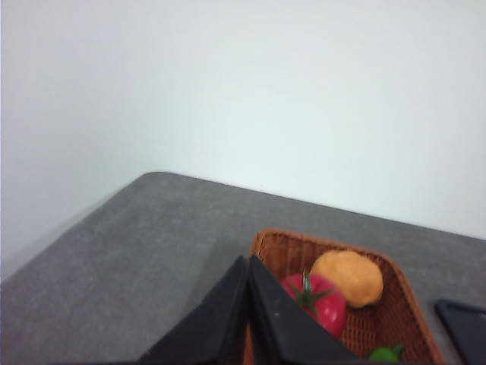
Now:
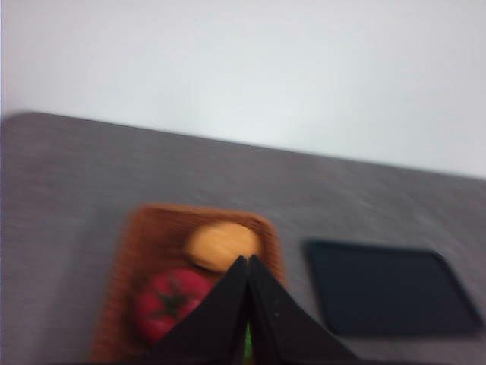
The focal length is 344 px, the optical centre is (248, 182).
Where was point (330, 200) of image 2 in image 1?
[459, 270]
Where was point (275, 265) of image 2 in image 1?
[409, 300]
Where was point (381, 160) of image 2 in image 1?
out of view
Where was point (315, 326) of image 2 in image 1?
on the gripper
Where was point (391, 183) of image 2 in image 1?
out of view
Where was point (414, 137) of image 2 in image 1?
out of view
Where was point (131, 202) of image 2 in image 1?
[249, 240]
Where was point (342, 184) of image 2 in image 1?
[470, 258]
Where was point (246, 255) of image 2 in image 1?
[375, 284]
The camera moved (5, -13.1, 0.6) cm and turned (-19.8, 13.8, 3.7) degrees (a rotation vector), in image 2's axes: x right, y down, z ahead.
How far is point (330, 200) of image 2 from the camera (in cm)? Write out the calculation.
In image 1: (459, 270)
Lens distortion: small
Without the rotation = (459, 270) rotated by (19.8, -13.8, -3.7) degrees = (356, 136)
Parallax in y = 136 - 200 = -64 px
Pixels from centre = 136 - 182 = -46 px
Depth = (focal length * move down - pixels from centre * move ahead) / parallax = (344 * (-13.1) - (-46) * 0.6) / (-64) = (-4506.4 - (-27.6)) / (-64) = -4478.8 / (-64) = 70.0 cm
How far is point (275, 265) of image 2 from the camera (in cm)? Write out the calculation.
In image 1: (409, 300)
Lens distortion: small
Without the rotation = (409, 300) rotated by (19.8, -13.8, -3.7) degrees = (314, 166)
Parallax in y = 166 - 265 = -99 px
Pixels from centre = 166 - 182 = -16 px
Depth = (focal length * move down - pixels from centre * move ahead) / parallax = (344 * (-13.1) - (-16) * 0.6) / (-99) = (-4506.4 - (-9.6)) / (-99) = -4496.8 / (-99) = 45.4 cm
